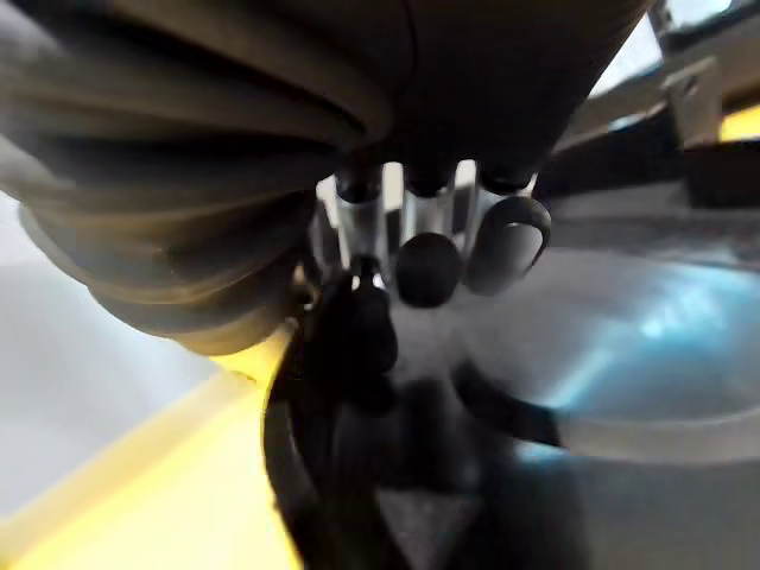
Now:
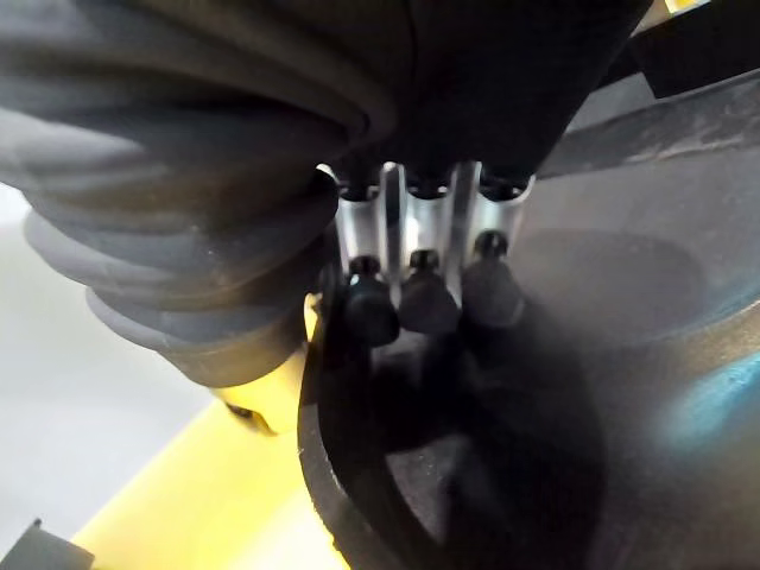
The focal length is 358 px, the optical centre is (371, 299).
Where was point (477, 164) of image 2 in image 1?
on the gripper
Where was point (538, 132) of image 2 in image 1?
on the gripper
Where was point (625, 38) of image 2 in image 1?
on the gripper
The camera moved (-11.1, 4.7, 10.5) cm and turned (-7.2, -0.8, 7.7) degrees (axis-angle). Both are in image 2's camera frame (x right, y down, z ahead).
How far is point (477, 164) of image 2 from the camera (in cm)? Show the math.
In image 1: it moves with the camera, so can't triangulate
Depth ≈ 9.1 cm
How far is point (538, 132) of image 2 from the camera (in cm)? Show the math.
In image 1: it moves with the camera, so can't triangulate
Depth ≈ 7.6 cm
